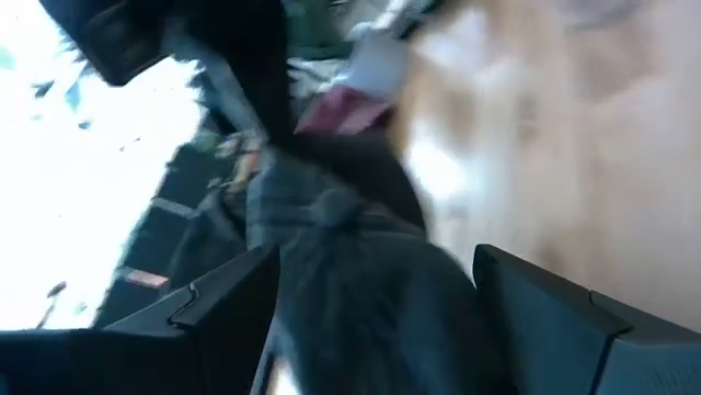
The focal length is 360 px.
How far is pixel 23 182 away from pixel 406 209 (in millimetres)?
2965

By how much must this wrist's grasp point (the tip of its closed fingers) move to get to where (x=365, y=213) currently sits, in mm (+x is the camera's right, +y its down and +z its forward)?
(-6, -14, 25)

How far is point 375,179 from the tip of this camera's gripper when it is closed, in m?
0.063

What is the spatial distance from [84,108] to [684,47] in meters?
3.016

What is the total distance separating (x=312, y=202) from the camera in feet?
0.476

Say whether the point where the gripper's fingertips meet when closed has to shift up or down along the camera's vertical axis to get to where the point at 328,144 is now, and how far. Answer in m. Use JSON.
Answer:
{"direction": "up", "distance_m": 0.047}

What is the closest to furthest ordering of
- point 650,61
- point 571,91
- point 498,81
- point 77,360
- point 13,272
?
1. point 77,360
2. point 650,61
3. point 571,91
4. point 498,81
5. point 13,272

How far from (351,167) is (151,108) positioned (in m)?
2.819

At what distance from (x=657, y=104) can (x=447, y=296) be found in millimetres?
174

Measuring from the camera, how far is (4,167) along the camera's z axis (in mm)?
2207

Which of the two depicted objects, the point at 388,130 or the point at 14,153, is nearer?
the point at 388,130

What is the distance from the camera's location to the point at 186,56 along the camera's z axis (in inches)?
7.31

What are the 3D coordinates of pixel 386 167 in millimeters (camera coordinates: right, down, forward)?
(16, -16, 170)

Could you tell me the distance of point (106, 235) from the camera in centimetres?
230.9

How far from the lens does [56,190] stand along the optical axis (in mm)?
2277

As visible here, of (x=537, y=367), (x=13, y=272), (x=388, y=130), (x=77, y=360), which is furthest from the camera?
(x=13, y=272)

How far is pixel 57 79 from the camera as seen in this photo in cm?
233.2

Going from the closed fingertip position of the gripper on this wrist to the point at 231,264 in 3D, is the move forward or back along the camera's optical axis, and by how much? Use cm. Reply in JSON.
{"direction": "back", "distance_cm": 2.1}

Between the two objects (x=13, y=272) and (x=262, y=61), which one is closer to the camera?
(x=262, y=61)

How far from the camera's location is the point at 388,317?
0.109 m

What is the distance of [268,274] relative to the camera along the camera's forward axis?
94 millimetres

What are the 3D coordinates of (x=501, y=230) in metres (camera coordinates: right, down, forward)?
(0.104, 0.022, 0.250)

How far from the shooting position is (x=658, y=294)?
15.4cm

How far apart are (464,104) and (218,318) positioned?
33.8 cm

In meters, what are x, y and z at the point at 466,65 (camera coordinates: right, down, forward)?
(0.121, -0.145, 0.380)

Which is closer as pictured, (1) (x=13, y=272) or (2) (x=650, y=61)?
(2) (x=650, y=61)

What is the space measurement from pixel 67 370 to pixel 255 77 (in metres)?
0.157
